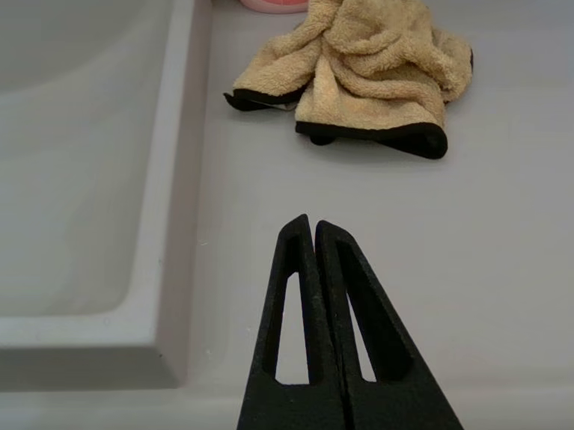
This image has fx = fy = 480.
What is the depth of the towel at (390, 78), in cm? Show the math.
Actual size ≈ 14.0 cm
Opposite edges: (274, 38), (454, 101)
Apparent size = sqrt((454 - 274)^2 + (101 - 38)^2) = 191 px
Depth = focal length * actual size / apparent size = 480 * 14.0 / 191 = 35.2 cm
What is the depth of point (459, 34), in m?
0.414
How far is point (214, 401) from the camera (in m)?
0.257
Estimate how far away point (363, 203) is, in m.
0.323
